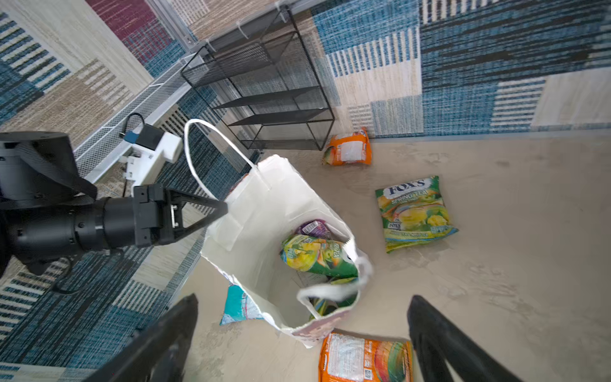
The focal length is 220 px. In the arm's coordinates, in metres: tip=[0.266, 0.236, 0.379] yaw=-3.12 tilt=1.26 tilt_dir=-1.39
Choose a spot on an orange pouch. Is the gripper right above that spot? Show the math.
Orange pouch: at (355, 358)
Spot straight below the gripper: (399, 378)
Error right in the image ≈ -0.060 m
Error up in the image ≈ 0.023 m
Image right, in the arm's axes = (cos(yaw), sin(yaw)) = (cos(-3.12), sin(-3.12)) = (-1.000, -0.022)
Image up, in the arm's axes = (-sin(yaw), cos(yaw)) = (0.022, -1.000)
Move = error right × image right + error up × image up = -0.060 × (-1.000, -0.022) + 0.023 × (0.022, -1.000) = (0.061, -0.022) m
New position = tip + move = (0.266, 0.236) + (0.061, -0.022) = (0.327, 0.214) m
Length of the move = √(0.061² + (-0.022)²) = 0.065 m
Lined up (within 0.02 m)? 0.065 ≥ 0.02, so no
